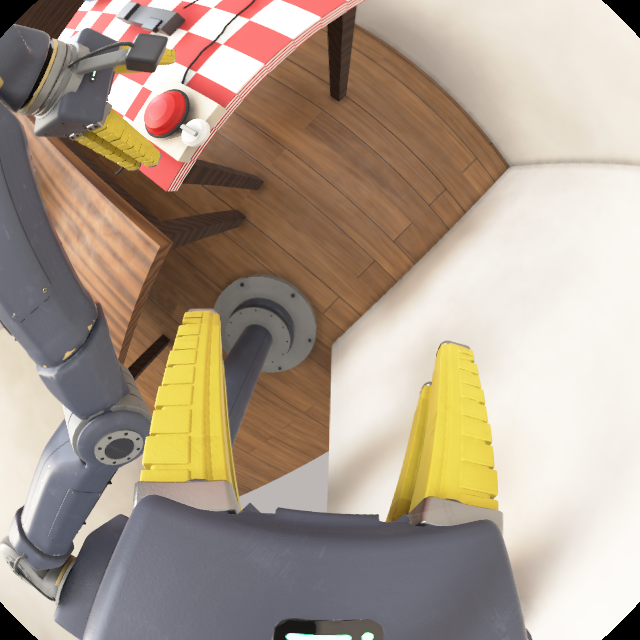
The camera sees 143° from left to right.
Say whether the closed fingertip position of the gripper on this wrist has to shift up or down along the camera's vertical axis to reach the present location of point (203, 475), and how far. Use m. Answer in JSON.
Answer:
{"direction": "down", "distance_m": 0.017}

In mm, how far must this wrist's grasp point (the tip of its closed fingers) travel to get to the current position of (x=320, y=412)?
1513

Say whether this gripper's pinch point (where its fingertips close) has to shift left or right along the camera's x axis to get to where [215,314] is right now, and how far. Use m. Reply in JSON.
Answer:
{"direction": "left", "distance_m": 0.060}

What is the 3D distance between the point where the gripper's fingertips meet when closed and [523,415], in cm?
42.8

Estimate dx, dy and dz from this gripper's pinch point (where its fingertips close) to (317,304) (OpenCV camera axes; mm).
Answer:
(-17, -96, 1088)

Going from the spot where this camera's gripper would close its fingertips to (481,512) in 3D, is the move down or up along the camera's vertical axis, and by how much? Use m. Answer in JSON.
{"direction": "down", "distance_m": 0.027}

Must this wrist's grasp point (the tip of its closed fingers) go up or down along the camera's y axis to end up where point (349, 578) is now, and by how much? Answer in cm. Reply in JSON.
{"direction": "down", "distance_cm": 2.6}

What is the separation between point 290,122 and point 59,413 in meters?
2.826

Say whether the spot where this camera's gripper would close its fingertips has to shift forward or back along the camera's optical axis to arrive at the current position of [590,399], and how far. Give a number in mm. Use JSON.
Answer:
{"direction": "forward", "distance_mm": 84}

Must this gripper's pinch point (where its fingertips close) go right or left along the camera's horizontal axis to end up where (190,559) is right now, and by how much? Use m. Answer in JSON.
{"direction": "left", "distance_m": 0.029}

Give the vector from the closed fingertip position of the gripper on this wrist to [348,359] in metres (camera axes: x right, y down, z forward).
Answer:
(0.114, 0.143, 0.915)

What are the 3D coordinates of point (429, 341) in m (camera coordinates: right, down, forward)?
(0.321, 0.063, 0.705)

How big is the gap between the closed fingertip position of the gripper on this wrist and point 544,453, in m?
0.411

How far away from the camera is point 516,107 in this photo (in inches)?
19.71

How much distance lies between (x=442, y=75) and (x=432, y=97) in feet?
0.416

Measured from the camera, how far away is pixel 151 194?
3.301 feet

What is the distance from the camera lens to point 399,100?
2.589 feet

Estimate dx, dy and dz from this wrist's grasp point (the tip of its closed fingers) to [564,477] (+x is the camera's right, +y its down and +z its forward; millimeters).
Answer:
(352, 208, 54)

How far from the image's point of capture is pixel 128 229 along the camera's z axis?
0.419 m

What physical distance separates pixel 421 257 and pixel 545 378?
868mm
